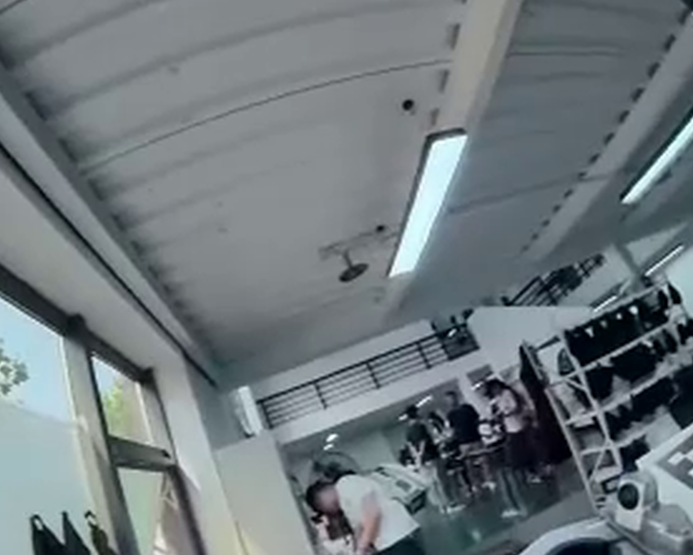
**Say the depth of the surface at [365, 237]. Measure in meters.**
2.98 meters

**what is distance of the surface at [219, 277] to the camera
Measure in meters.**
2.60 meters

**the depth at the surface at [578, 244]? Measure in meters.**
4.68 meters

